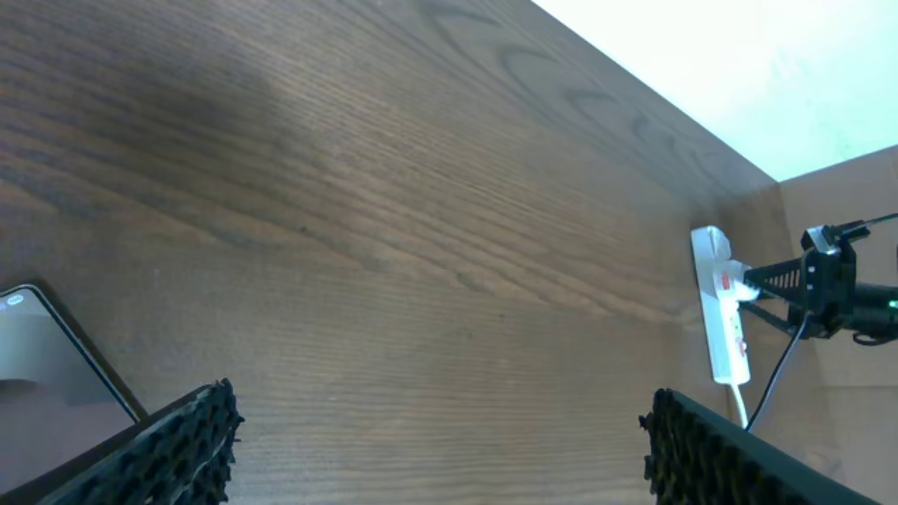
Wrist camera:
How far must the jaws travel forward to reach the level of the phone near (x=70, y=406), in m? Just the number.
0.074
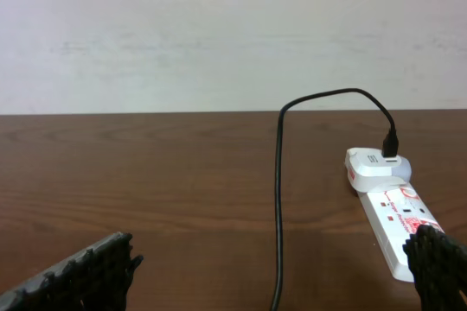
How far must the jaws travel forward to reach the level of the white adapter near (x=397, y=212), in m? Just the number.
0.182
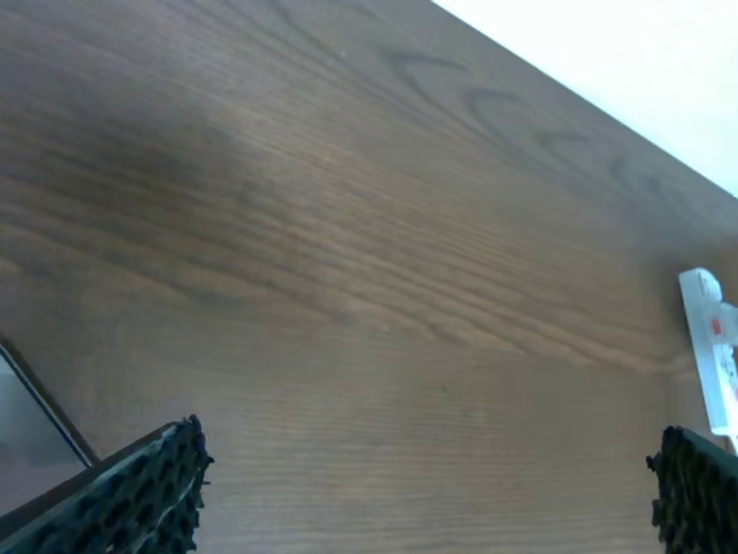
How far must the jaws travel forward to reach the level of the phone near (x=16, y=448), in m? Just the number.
0.084
